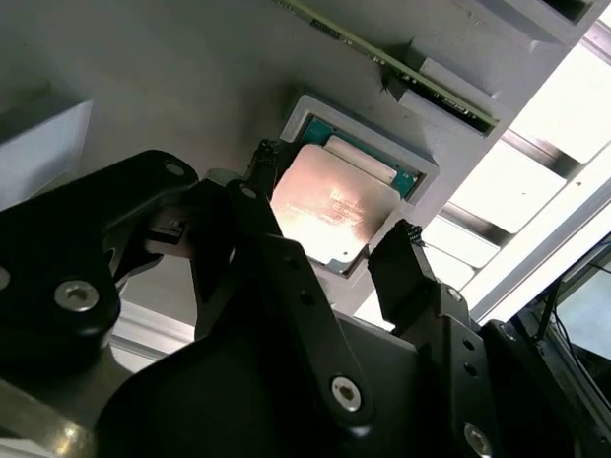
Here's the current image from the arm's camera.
Which sits closer to the camera, the surface at <602, 96> or the memory stick located at <383, 56>, in this frame? -> the memory stick located at <383, 56>
Tell me the distance from the camera to the cpu located at <334, 204>. -> 5.8 inches
Compare the depth of the surface at <68, 62> and the surface at <52, 279>; which is closer to the camera? -> the surface at <52, 279>
Which is nearer to the camera, would you say: the surface at <151, 33> or the surface at <121, 330>? -> the surface at <151, 33>
